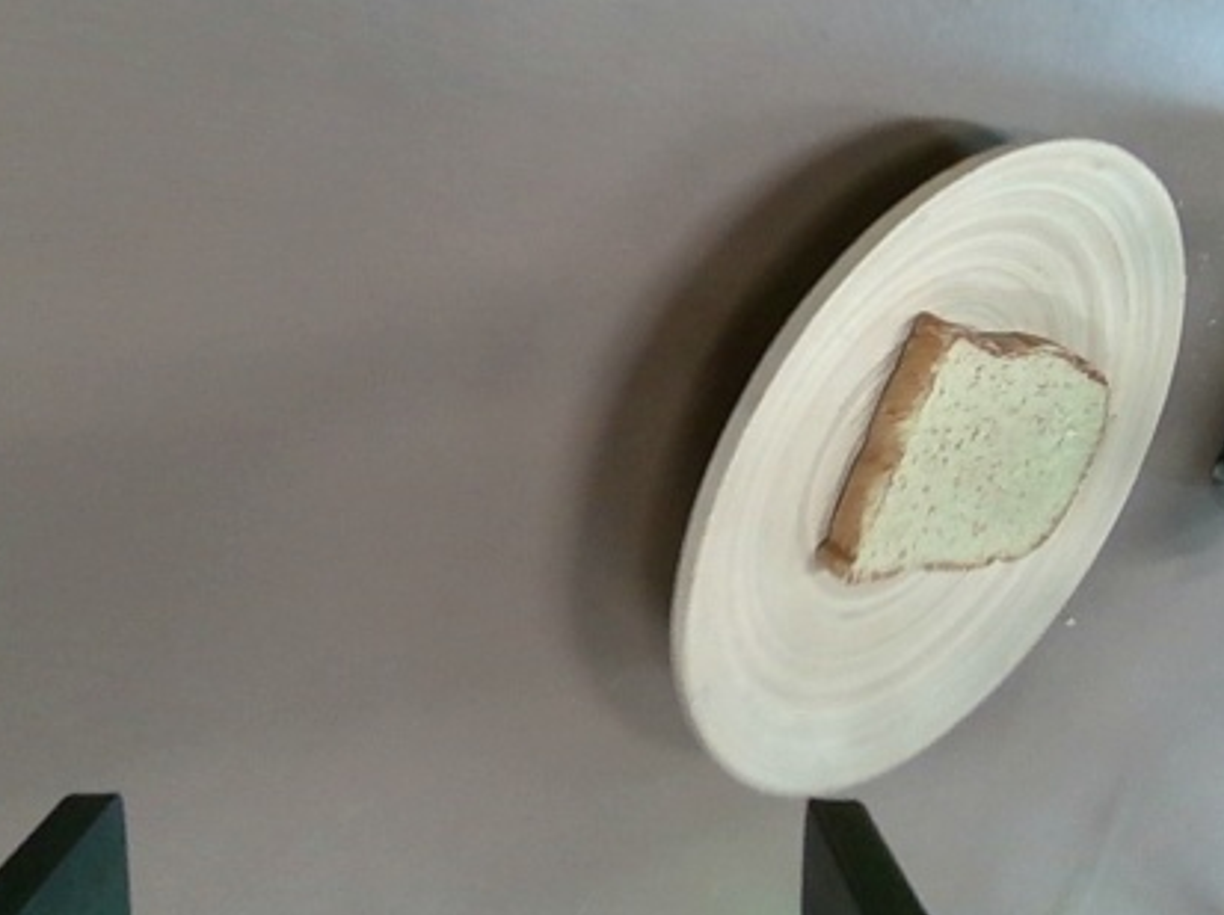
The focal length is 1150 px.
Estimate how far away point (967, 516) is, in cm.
50.0
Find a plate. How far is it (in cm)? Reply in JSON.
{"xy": [819, 682], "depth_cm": 50.7}
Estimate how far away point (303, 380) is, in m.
0.32
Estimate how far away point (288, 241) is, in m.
0.30
